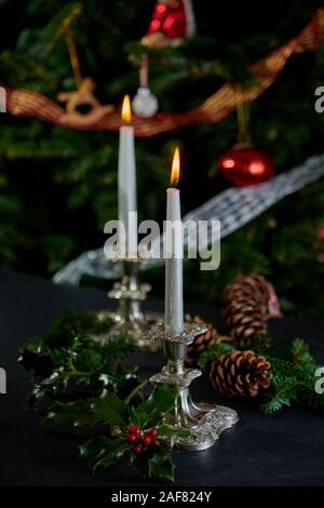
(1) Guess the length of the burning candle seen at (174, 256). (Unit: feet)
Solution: 0.6
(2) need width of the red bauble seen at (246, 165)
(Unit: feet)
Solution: 0.2
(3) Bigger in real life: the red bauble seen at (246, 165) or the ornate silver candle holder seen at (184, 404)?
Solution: ornate silver candle holder
